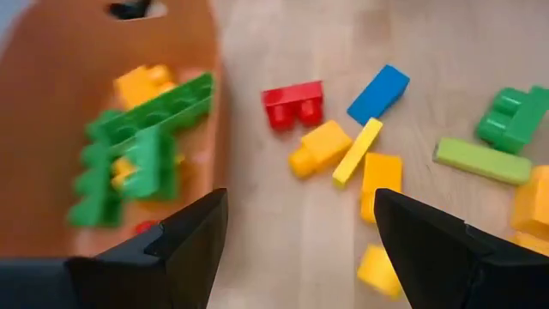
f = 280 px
Ranking the spot at (362, 25) and the spot at (240, 225) by depth, the farther comes out as the spot at (362, 25).
The depth at the spot at (141, 31) is thirty centimetres.
From the look of it, the spot at (364, 229) is twenty-five centimetres from the camera.
